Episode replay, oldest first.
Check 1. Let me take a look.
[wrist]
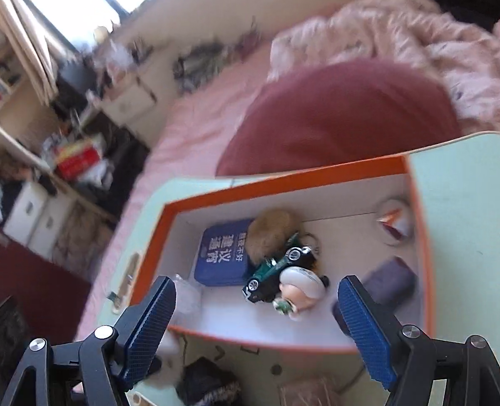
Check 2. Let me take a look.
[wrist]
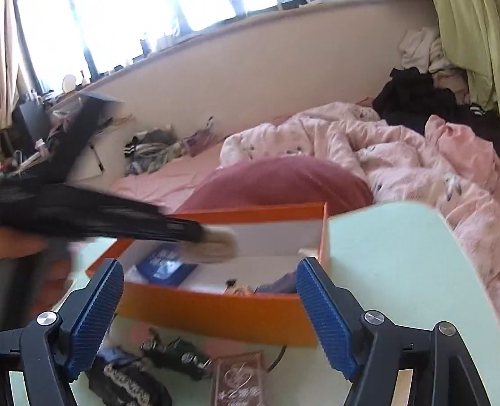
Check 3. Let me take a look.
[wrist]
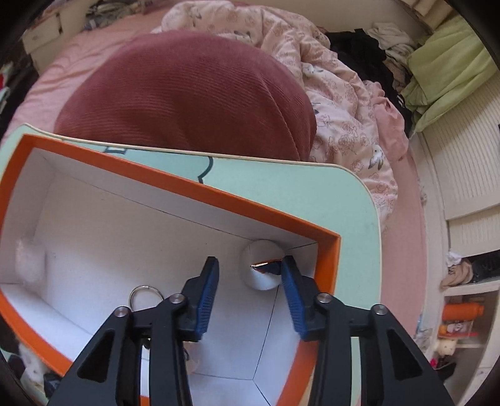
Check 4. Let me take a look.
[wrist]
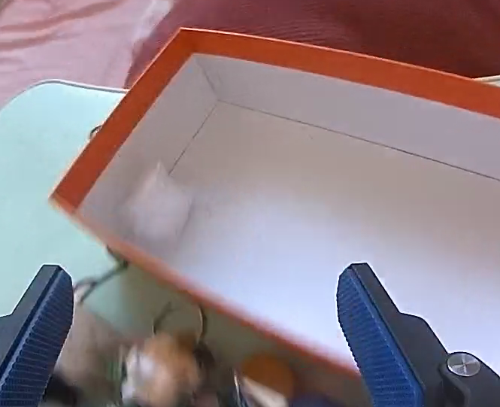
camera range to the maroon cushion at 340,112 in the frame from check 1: 26 centimeters
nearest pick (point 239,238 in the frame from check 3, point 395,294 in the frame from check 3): point 239,238 in the frame from check 3
